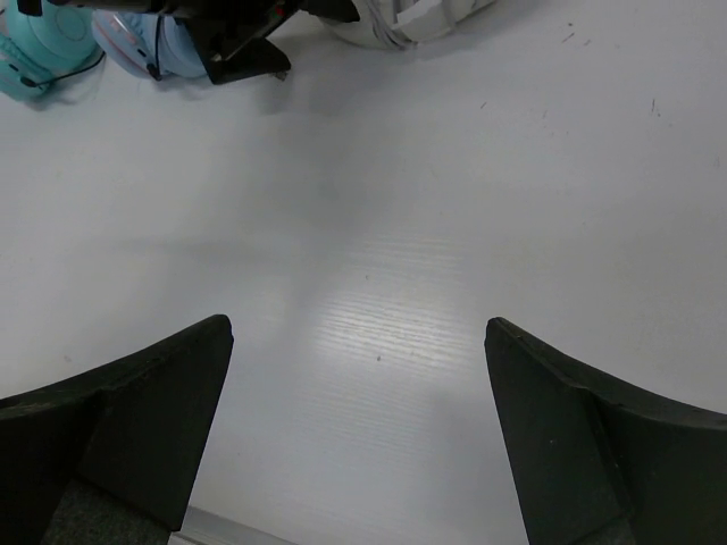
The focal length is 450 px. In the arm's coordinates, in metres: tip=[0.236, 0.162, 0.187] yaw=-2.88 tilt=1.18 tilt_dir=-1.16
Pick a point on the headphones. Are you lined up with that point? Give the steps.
Headphones: pixel (150, 45)
Spot straight below the gripper: (455, 364)
Gap right in the image ≈ -0.251 m
Gap up in the image ≈ 0.287 m
Image right, in the arm's axes = (cos(yaw), sin(yaw)) = (cos(-2.88), sin(-2.88)) = (-0.966, -0.259)
Image up, in the arm's axes = (-sin(yaw), cos(yaw)) = (0.259, -0.966)
Move = gap right × image right + gap up × image up = -0.251 × (-0.966, -0.259) + 0.287 × (0.259, -0.966) = (0.317, -0.212) m
Target = tip + move = (0.236, 0.162) + (0.317, -0.212) = (0.553, -0.050) m
Distance to move = √(0.317² + (-0.212)²) = 0.381 m
Lined up (within 0.02 m)? 0.381 ≥ 0.02, so no
